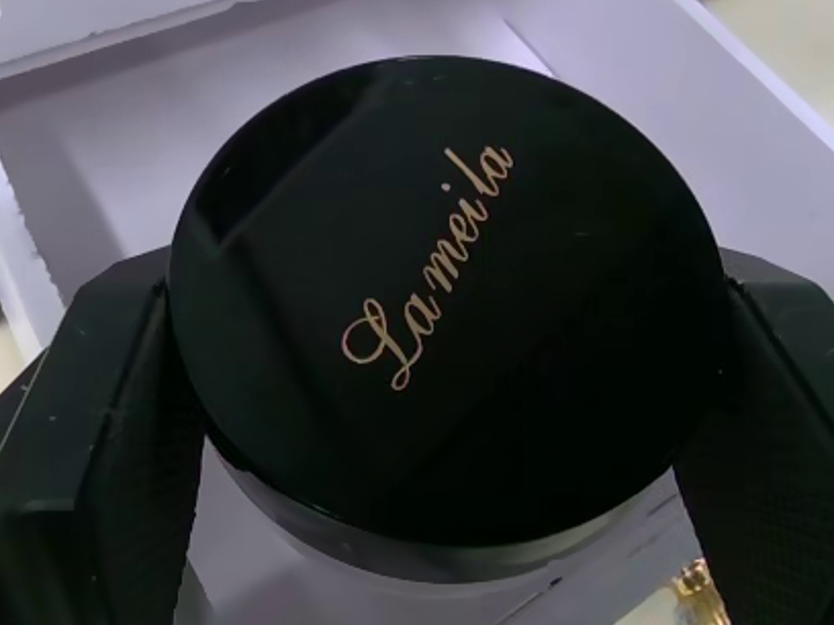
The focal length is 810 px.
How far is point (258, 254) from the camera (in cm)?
7.7
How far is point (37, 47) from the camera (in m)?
0.116
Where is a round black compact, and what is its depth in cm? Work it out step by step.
Location: (448, 301)
Edge pixels: (282, 98), (606, 517)
Apparent size = sqrt((606 - 282)^2 + (517 - 98)^2) = 530 px
True size ≈ 5.1 cm
Distance from the camera = focal length * true size / apparent size = 810 * 5.1 / 530 = 7.8 cm
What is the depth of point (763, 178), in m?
0.163
